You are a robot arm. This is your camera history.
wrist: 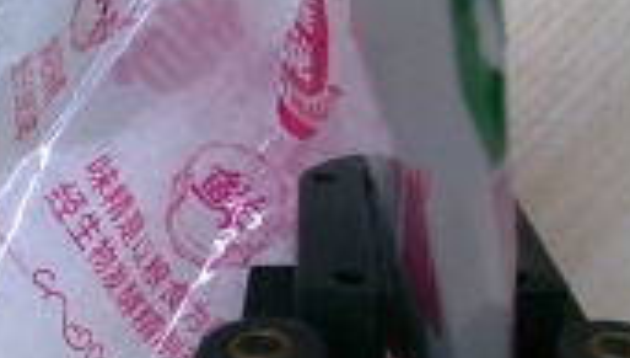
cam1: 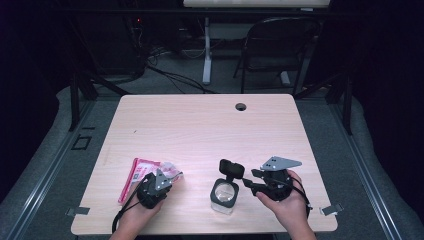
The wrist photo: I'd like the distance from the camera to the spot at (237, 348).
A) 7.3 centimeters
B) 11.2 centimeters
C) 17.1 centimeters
A

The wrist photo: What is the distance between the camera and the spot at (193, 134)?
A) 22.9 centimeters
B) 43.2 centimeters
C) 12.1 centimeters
C

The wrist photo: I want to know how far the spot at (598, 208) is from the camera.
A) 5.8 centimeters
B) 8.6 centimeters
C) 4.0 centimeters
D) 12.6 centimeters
D

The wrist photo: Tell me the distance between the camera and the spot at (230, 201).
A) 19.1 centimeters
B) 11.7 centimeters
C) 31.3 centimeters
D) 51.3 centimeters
B

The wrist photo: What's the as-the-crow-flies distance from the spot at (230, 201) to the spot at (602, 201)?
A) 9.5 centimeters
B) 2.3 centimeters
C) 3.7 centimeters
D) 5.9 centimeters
D

